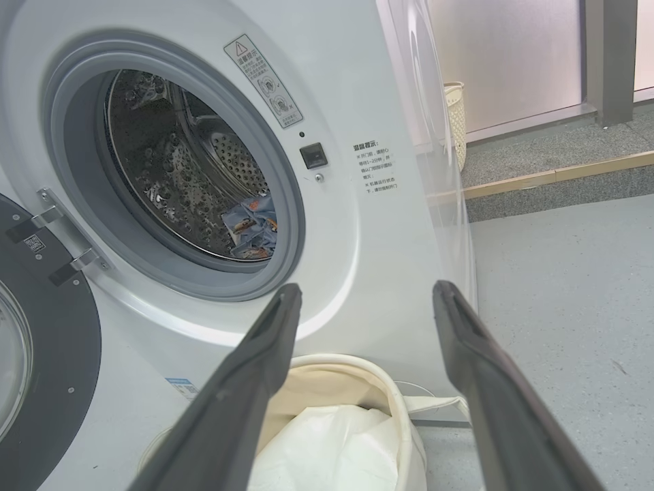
### What's the distance from my viewpoint to the surface at 523,359?
a) 582 mm
b) 885 mm
c) 1345 mm
a) 582 mm

### Can you tell if the surface at 103,318 is more than 1000 mm away from the camera?
a) Yes
b) No
b) No

### How far back from the lens is the surface at 245,52?
a) 147 mm
b) 297 mm
c) 72 mm
b) 297 mm

### Am I right that the surface at 35,51 is closer to the camera than the surface at 597,134, or not?
a) No
b) Yes
b) Yes

### How long would a straight line from the surface at 53,94 to the surface at 523,359 be?
a) 79 mm
b) 169 mm
c) 781 mm
d) 363 mm
c) 781 mm

### What is the Euclidean distance between the surface at 35,51 and the surface at 508,454?
a) 1084 mm
b) 511 mm
c) 744 mm
d) 351 mm
b) 511 mm

### Please report the distance between the lens and the surface at 508,454.
a) 29 mm
b) 57 mm
b) 57 mm

### Checking: how far is the surface at 53,94 from my camera right now?
a) 1364 mm
b) 208 mm
c) 390 mm
d) 729 mm
c) 390 mm

